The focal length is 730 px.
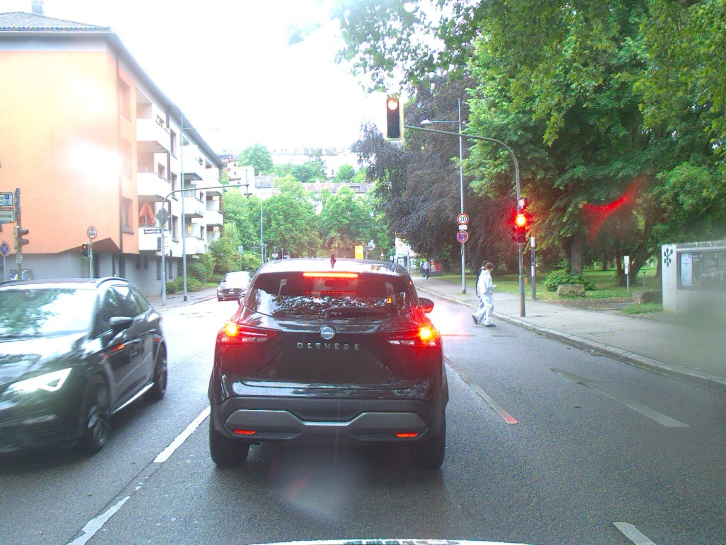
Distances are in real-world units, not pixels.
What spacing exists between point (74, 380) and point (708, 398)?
7.43 m

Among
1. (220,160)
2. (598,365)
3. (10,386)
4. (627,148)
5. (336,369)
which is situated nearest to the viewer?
(336,369)

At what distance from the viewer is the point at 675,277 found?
20.3 meters

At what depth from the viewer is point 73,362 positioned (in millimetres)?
6234

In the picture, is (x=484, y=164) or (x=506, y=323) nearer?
(x=506, y=323)

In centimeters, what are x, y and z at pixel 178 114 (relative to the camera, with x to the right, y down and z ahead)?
(-1258, -1027, 4991)

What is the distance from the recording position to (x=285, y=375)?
518 centimetres

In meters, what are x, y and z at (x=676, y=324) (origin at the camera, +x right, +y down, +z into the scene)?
(7.52, 1.18, 17.60)

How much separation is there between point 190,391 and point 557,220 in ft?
90.2

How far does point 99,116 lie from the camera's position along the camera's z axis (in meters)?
33.3

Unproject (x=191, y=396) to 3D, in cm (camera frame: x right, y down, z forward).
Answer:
(-210, 144, 898)

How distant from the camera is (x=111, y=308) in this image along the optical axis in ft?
24.3

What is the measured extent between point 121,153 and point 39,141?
3618 millimetres

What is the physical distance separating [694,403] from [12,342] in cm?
756

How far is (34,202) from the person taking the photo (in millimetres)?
33093

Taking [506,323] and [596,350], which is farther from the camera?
[506,323]

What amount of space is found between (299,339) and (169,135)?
4039 centimetres

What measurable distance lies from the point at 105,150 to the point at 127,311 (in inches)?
1083

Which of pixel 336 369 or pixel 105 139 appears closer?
pixel 336 369

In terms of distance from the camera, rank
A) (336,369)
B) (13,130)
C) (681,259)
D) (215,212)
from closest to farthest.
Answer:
(336,369) → (681,259) → (13,130) → (215,212)

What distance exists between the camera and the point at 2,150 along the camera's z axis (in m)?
33.0

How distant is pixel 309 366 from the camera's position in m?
5.10

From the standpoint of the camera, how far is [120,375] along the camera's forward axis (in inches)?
264
